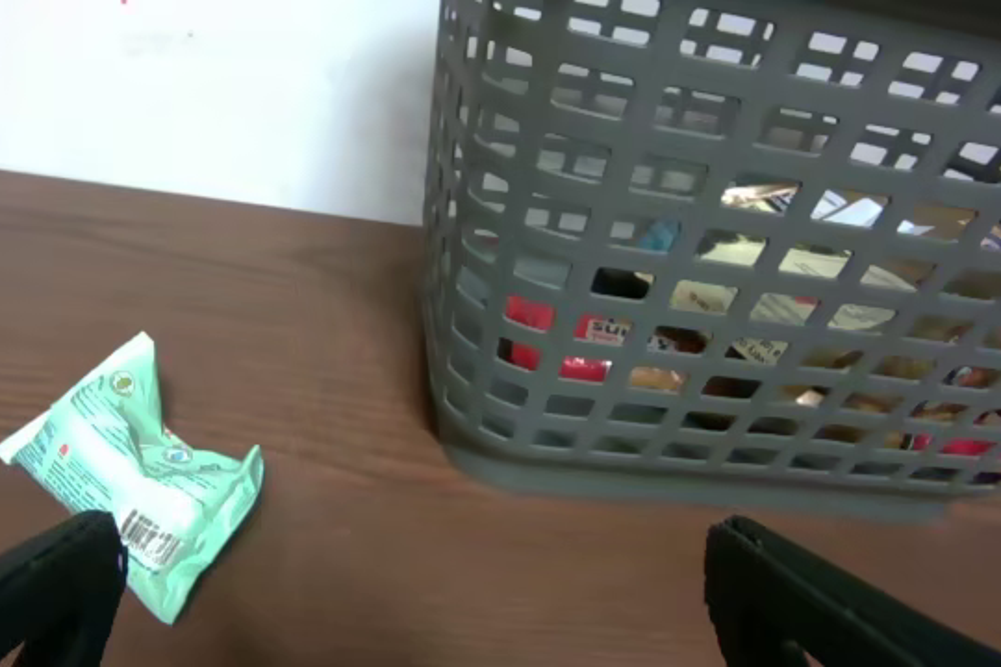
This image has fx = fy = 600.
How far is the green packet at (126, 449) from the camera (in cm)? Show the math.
Real span ≈ 10.2 cm
Edges: (69, 391), (221, 546)
Span in the image = sqrt((221 - 69)^2 + (546 - 391)^2) = 217 px
Depth = focal length * real span / span in the image = 600 * 10.2 / 217 = 28.2 cm
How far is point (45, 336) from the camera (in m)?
0.381
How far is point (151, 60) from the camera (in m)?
0.546
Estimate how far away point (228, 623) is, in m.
0.248
